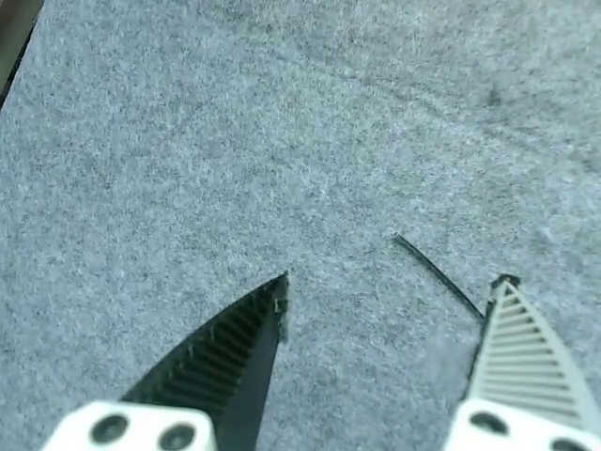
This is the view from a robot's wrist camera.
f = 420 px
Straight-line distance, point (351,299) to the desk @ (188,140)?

0.116 m

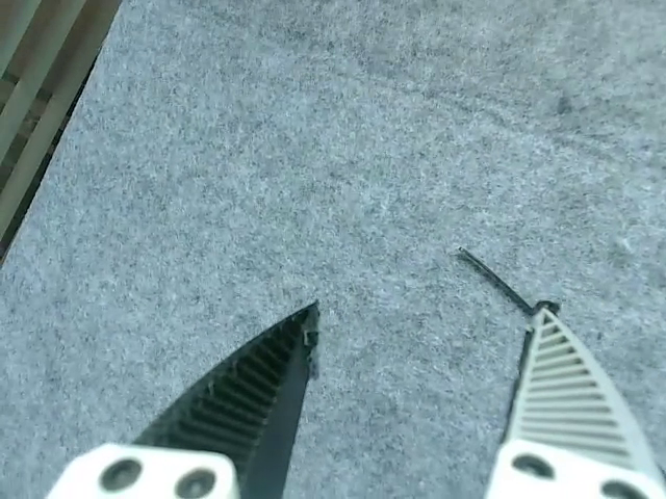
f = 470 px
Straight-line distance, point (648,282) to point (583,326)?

0.026 m

